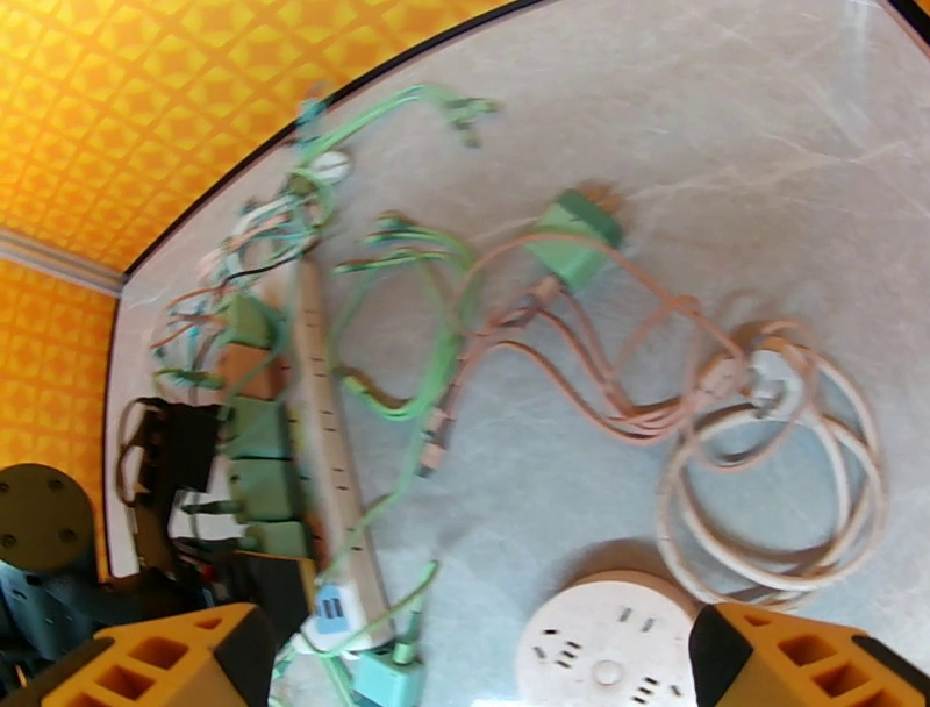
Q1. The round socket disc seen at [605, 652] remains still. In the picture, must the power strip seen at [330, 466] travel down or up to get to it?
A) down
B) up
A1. A)

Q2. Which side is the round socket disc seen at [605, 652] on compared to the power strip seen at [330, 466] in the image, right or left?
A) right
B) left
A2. A)

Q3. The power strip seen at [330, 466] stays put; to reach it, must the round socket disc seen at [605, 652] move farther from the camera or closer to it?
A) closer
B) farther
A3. B)

